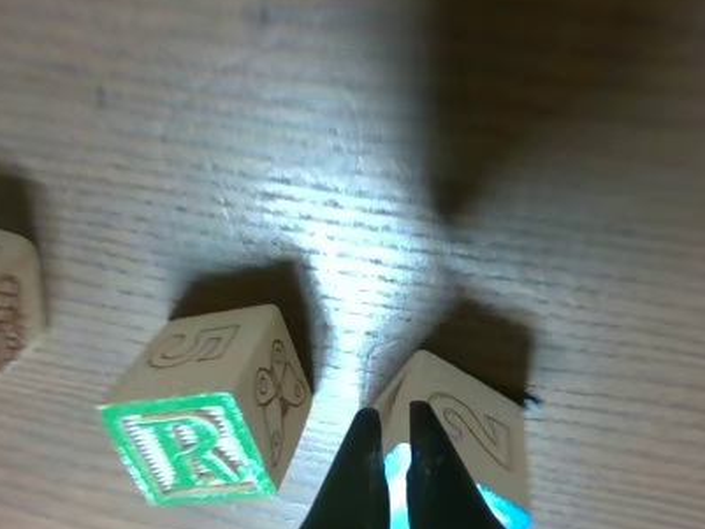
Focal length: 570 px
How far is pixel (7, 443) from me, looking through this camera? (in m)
0.172
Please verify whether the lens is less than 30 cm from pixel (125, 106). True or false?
True
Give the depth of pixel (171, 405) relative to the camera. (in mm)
111
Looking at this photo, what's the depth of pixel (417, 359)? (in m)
0.128
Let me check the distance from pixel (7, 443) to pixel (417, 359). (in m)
0.127
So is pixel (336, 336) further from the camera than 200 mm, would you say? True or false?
False
